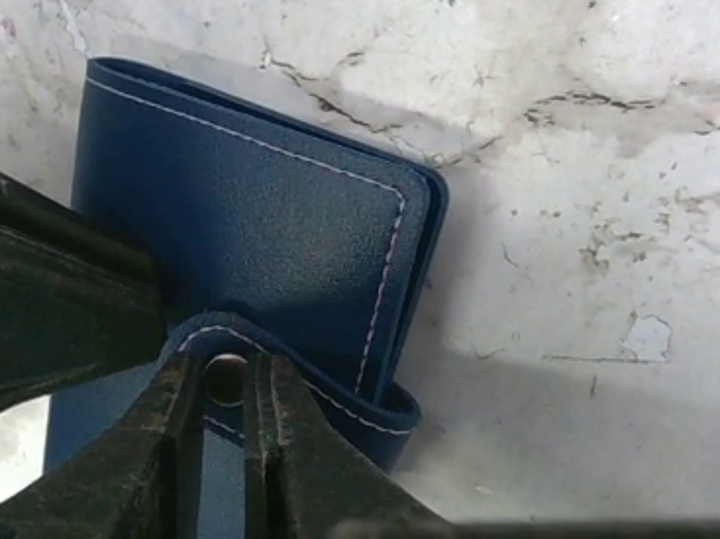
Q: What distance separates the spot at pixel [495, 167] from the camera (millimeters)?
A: The camera is 142 millimeters from the spot at pixel [495, 167].
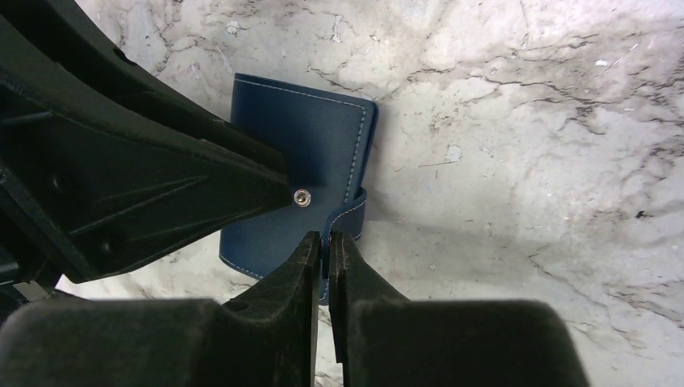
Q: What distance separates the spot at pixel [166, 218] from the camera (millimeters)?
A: The camera is 136 millimeters from the spot at pixel [166, 218].
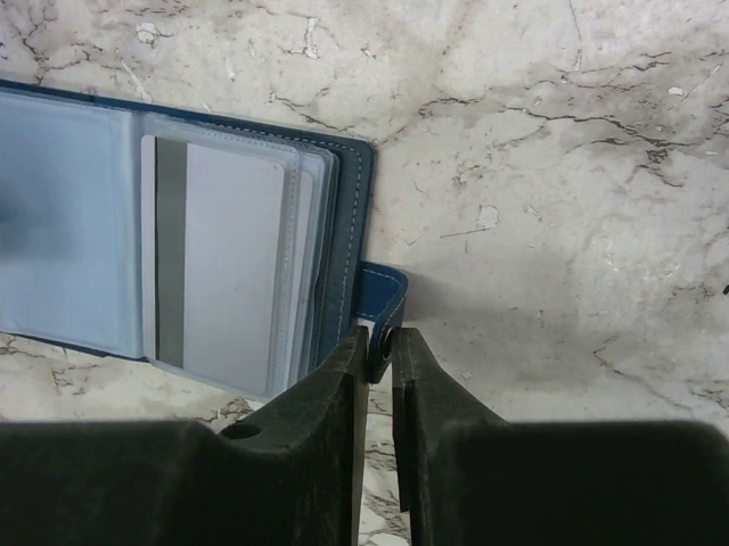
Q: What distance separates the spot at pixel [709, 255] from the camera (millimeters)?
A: The camera is 141 millimeters from the spot at pixel [709, 255].
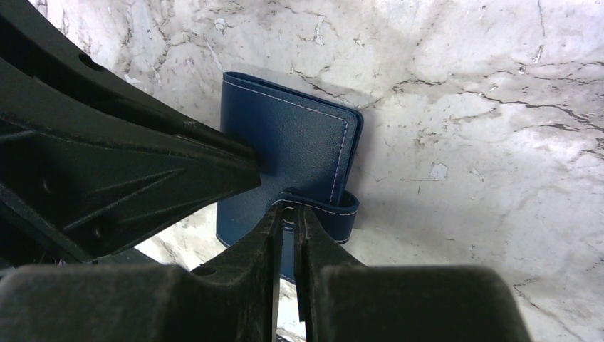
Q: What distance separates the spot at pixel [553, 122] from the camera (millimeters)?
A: The camera is 104 millimeters from the spot at pixel [553, 122].
